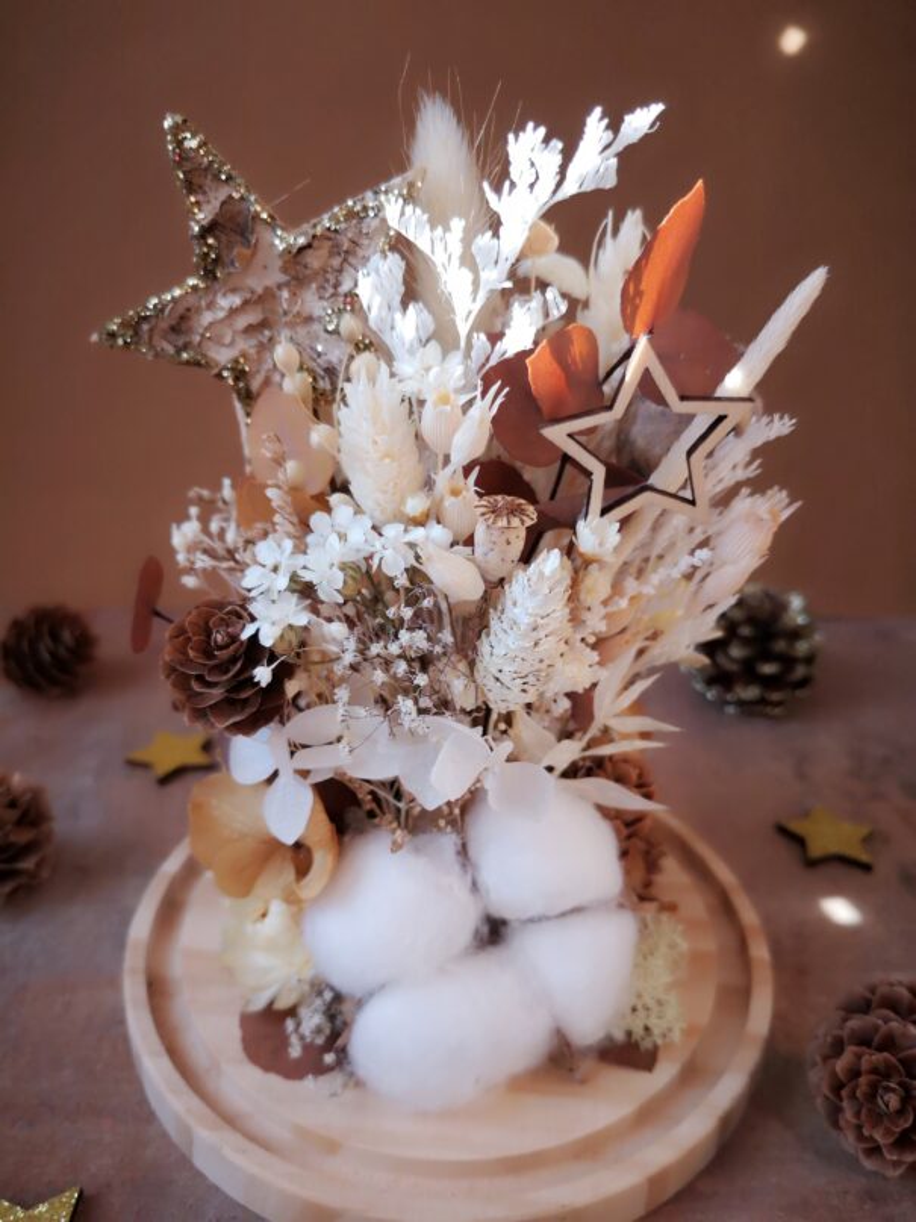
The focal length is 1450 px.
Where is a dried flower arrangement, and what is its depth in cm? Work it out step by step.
Position in the image: (450, 598)
Edges: (435, 1106), (458, 121)
Span in pixels = √((458 − 435)² + (1106 − 121)²) = 985 px
Actual span ≈ 19.1 cm
Distance from the camera = focal length × actual span ÷ span in pixels = 1450 × 19.1 ÷ 985 = 28.1 cm
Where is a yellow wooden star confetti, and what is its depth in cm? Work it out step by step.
Position in the image: (830, 838)
Edges: (777, 824), (871, 857)
Span in pixels = √((871 − 777)² + (857 − 824)²) = 100 px
Actual span ≈ 2.6 cm
Distance from the camera = focal length × actual span ÷ span in pixels = 1450 × 2.6 ÷ 100 = 37.7 cm
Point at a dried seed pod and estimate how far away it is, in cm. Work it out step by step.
Position in the image: (500, 535)
Edges: (489, 582), (510, 497)
Span in pixels = √((510 − 489)² + (582 − 497)²) = 88 px
Actual span ≈ 1.5 cm
Distance from the camera = focal length × actual span ÷ span in pixels = 1450 × 1.5 ÷ 88 = 24.7 cm
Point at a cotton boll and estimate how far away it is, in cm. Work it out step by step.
Position in the image: (451, 1033)
Edges: (353, 1066), (544, 1003)
Span in pixels = √((544 − 353)² + (1066 − 1003)²) = 201 px
Actual span ≈ 4.0 cm
Distance from the camera = focal length × actual span ÷ span in pixels = 1450 × 4.0 ÷ 201 = 28.9 cm
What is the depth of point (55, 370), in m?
0.499
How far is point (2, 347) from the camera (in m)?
0.490
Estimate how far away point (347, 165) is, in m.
0.472
